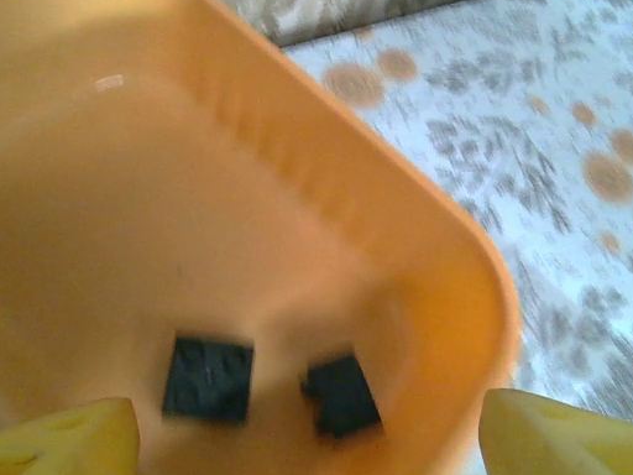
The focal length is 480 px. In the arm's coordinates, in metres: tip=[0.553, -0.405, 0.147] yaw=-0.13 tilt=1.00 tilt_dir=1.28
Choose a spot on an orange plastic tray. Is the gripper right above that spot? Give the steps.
Orange plastic tray: pixel (126, 176)
Spot straight below the gripper: (241, 472)
Error right in the picture ≈ -0.064 m
Error up in the picture ≈ 0.130 m
Picture right, in the arm's axes = (cos(yaw), sin(yaw)) = (cos(-0.13), sin(-0.13)) = (0.992, -0.130)
Picture up, in the arm's axes = (-sin(yaw), cos(yaw)) = (0.130, 0.992)
Move = error right × picture right + error up × picture up = -0.064 × (0.992, -0.130) + 0.130 × (0.130, 0.992) = (-0.047, 0.137) m
Goal = tip + move = (0.553, -0.405) + (-0.047, 0.137) = (0.506, -0.268) m
Distance to move = √((-0.047)² + 0.137²) = 0.145 m
Lined up (within 0.02 m)? 0.145 ≥ 0.02, so no
